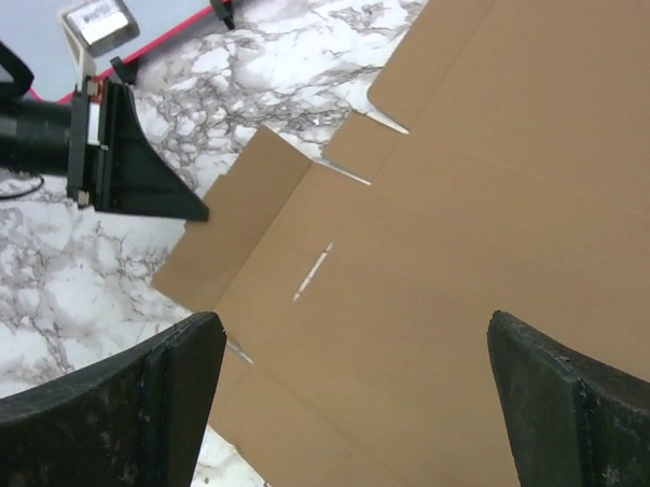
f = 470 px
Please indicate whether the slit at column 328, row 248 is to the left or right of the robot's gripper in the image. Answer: Left.
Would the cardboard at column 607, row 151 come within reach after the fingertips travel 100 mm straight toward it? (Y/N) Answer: N.
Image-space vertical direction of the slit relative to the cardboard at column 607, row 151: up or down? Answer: Down.
